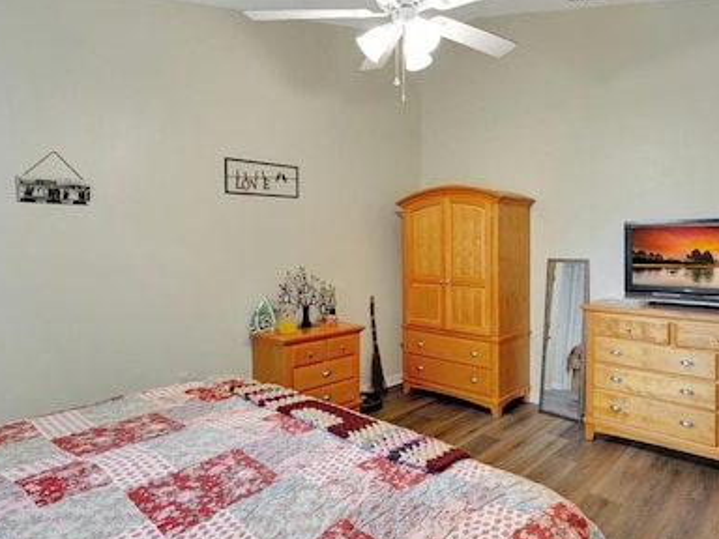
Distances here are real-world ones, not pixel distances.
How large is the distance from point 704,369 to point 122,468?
2864 millimetres

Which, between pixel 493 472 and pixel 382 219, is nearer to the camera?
pixel 493 472

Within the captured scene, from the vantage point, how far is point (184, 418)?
212 centimetres

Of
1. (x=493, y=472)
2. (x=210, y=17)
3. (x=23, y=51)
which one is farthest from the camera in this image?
(x=210, y=17)

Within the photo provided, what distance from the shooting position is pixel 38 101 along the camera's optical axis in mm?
2854

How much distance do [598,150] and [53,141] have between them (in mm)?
3449

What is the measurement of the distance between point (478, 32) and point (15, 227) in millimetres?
2477

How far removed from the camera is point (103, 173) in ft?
10.1

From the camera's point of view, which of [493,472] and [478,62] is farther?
[478,62]

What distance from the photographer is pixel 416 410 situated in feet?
13.2

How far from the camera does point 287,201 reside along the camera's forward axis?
3869 mm

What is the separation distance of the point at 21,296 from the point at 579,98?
3.75m

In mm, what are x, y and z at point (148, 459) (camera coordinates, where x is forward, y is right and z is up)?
(1731, -637, -585)

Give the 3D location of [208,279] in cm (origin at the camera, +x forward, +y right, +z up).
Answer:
(352, -95, -5)

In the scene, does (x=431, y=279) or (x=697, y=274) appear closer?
(x=697, y=274)

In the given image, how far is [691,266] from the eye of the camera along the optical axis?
2.98m

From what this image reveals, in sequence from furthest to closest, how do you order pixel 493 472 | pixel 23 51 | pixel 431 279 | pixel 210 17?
pixel 431 279 > pixel 210 17 > pixel 23 51 > pixel 493 472

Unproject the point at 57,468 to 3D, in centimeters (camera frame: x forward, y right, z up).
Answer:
(171, -89, -59)

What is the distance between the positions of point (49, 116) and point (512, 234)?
299 cm

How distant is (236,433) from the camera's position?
1.93 metres

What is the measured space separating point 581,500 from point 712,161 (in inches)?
89.5

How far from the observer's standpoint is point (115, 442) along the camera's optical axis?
1902 millimetres

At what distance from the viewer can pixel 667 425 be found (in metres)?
2.89
